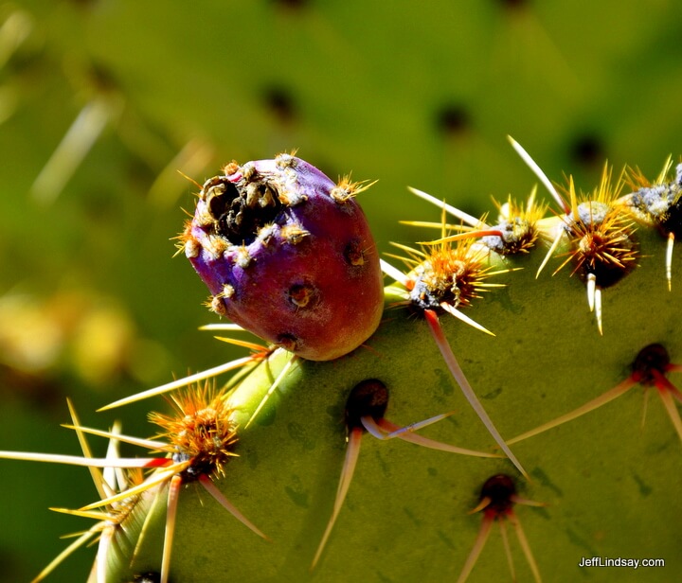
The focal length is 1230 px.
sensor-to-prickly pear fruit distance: 241mm.
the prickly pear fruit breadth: 38mm.
